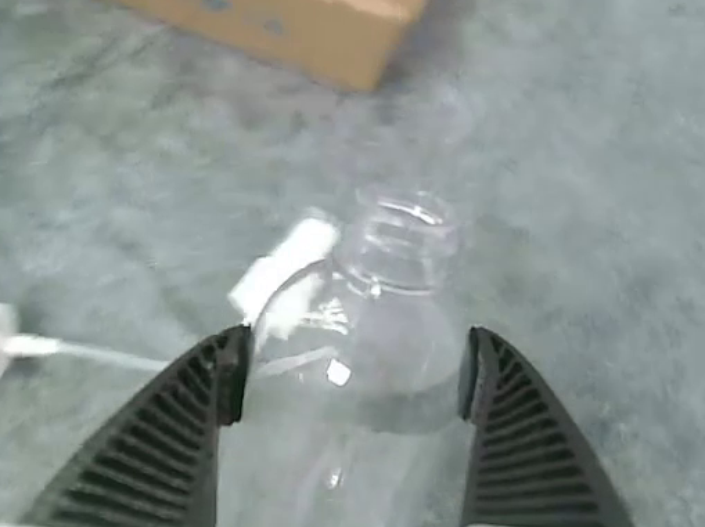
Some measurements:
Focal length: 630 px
Question: Estimate depth: point (200, 158). Use inches. Answer in a sentence.
Answer: Looking through the camera, point (200, 158) is about 9.2 inches away.

Question: Point (49, 322) to point (164, 28), how far in inches? Answer in a sentence.
Answer: Point (49, 322) and point (164, 28) sit about 4.7 inches from each other.

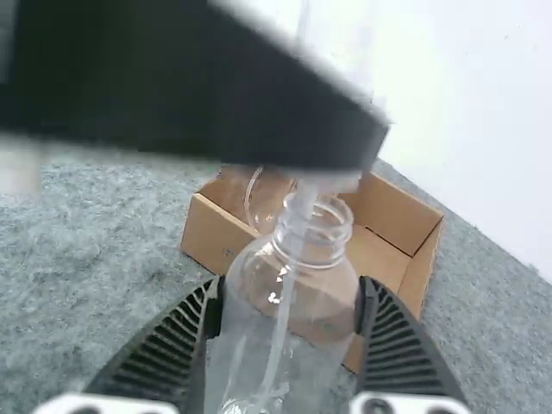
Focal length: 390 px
Question: Estimate depth: the thin dip tube at (285, 297). Use inches. Answer in a sentence.
Answer: Looking through the camera, the thin dip tube at (285, 297) is about 4.5 inches away.

Question: Point (511, 203) to the thin dip tube at (285, 297), how far in inches? Answer in a sentence.
Answer: Point (511, 203) and the thin dip tube at (285, 297) sit about 13.1 inches from each other.

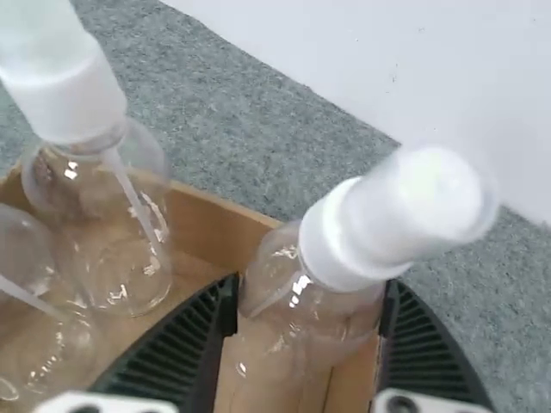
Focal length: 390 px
Question: Estimate depth: point (12, 131). Use inches. Answer in a sentence.
Answer: Looking through the camera, point (12, 131) is about 10.2 inches away.

Question: Point (271, 110) to point (449, 84), how far in inches? Answer in a sentence.
Answer: Point (271, 110) and point (449, 84) sit about 5.1 inches from each other.

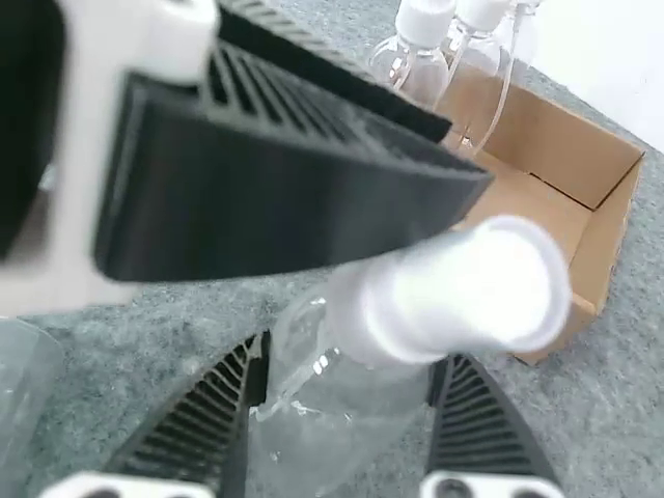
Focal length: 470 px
Question: Estimate depth: point (651, 424). Use inches. Answer in a sentence.
Answer: Looking through the camera, point (651, 424) is about 8.8 inches away.

Question: Point (385, 15) to point (526, 385), how far in inches? Answer in a sentence.
Answer: Point (385, 15) and point (526, 385) sit about 14.1 inches from each other.

